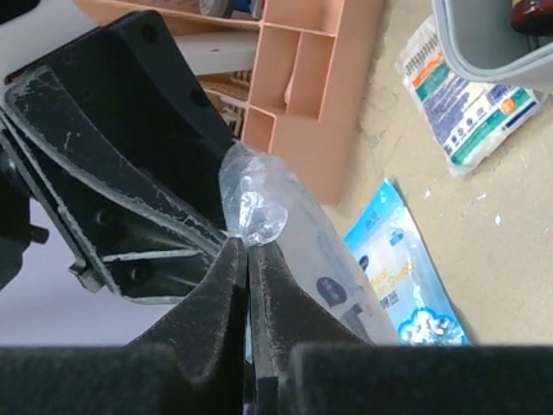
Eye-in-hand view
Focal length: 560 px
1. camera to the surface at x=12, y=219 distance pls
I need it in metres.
It's 0.299 m away.
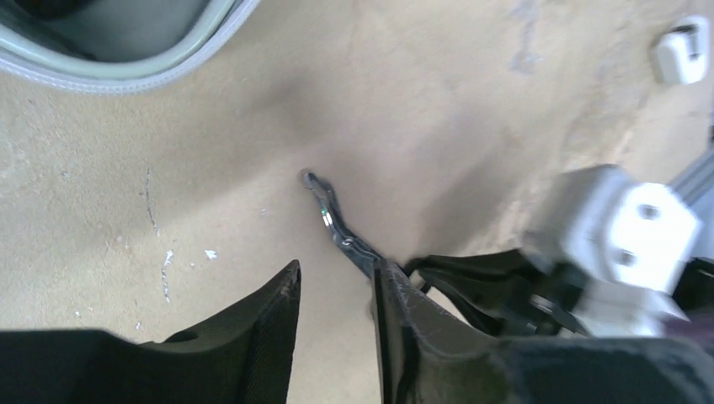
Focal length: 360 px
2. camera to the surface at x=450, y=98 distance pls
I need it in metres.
It's 0.261 m away.
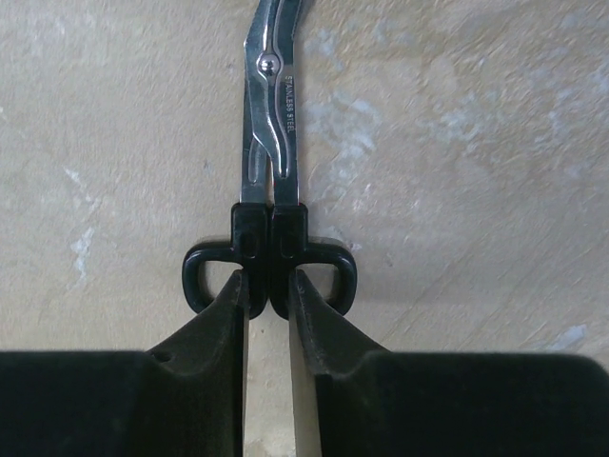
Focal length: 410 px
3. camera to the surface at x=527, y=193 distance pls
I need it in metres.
It's 0.141 m away.
